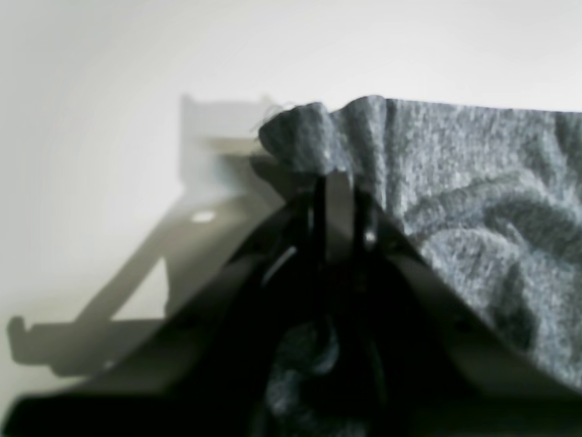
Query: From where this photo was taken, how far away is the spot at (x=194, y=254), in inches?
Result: 5.3 in
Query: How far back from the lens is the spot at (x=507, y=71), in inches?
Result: 6.0 in
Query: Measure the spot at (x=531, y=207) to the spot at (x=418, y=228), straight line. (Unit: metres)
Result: 0.053 m
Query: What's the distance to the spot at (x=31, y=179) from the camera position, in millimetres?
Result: 137 mm
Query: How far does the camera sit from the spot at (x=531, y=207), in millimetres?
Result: 132 mm
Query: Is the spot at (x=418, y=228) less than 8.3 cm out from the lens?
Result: no
